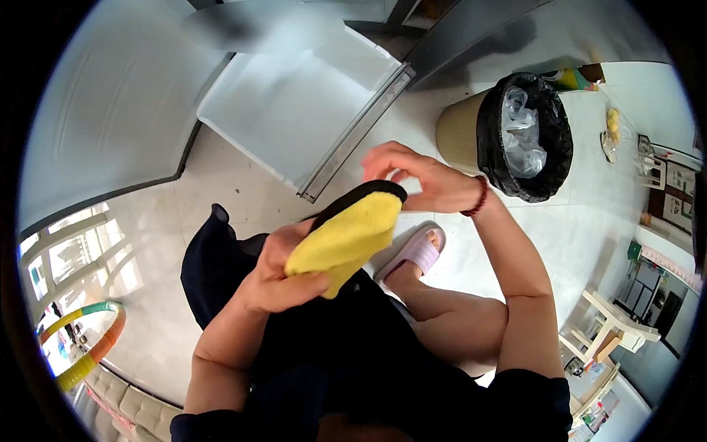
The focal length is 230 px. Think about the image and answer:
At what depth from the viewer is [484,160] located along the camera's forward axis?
0.386 meters

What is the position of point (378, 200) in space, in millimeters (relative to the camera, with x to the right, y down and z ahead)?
(11, -16, 171)

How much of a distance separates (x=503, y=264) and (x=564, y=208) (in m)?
0.918

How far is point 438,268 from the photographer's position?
28.09 inches

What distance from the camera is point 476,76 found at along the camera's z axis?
53.9cm

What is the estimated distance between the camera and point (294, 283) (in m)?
0.163

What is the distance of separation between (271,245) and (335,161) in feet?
0.796

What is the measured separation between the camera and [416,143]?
58.1cm

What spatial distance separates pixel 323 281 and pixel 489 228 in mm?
217

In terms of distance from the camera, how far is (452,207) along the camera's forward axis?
0.248 m

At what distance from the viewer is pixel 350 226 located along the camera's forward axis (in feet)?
0.549

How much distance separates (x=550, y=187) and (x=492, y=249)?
0.895 feet

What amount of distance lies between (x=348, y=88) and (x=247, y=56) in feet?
1.000

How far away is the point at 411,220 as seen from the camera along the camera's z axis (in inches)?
25.65

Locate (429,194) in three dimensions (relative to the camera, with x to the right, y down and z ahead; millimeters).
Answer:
(74, -31, 248)

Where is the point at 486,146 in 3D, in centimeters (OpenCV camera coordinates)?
(23.0, -14.1, 36.4)

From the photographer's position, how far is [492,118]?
12.56 inches
